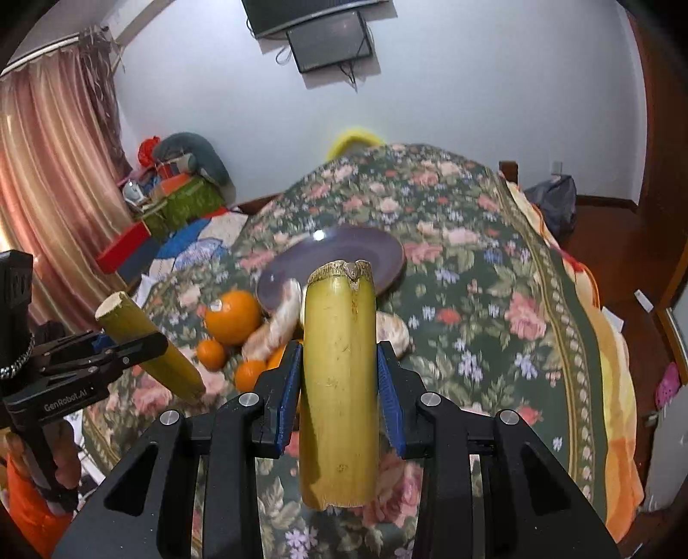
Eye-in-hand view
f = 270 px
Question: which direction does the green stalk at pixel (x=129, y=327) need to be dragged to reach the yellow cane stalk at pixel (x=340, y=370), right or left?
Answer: right

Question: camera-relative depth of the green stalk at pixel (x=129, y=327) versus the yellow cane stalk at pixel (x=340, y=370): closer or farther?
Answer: farther

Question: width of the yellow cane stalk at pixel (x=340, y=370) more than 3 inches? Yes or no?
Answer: no

